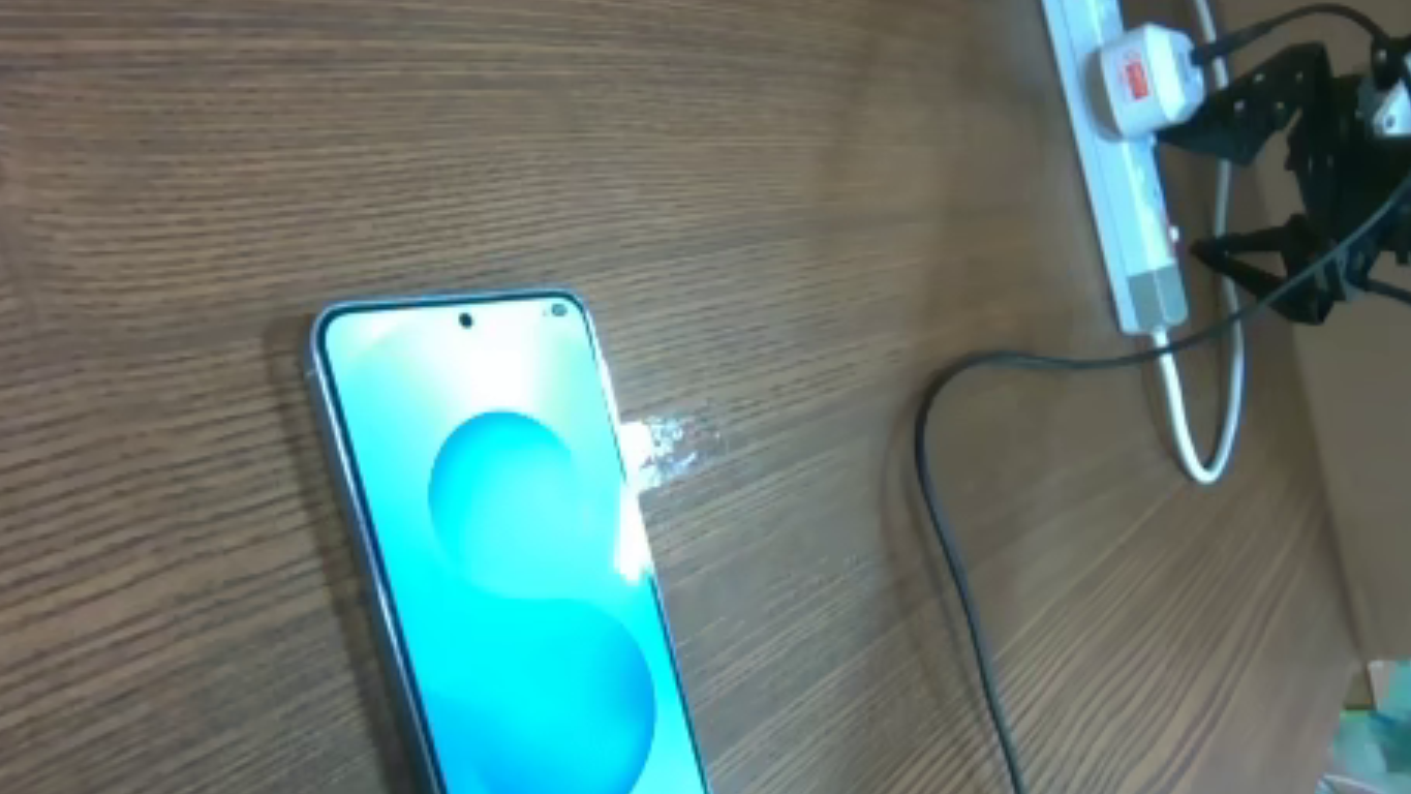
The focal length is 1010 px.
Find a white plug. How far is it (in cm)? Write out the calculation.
Pixel: (1152, 79)
Endpoints: (1095, 97), (1192, 65)
Size in pixels = √((1192 - 1095)² + (97 - 65)²) = 102 px
Real size ≈ 4.7 cm
Distance from the camera = focal length · real size / size in pixels = 1010 · 4.7 / 102 = 46.5 cm
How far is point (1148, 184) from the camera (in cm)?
53.2
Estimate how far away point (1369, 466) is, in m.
0.832
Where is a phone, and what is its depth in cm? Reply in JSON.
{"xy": [463, 383], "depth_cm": 21.6}
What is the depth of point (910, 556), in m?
0.353
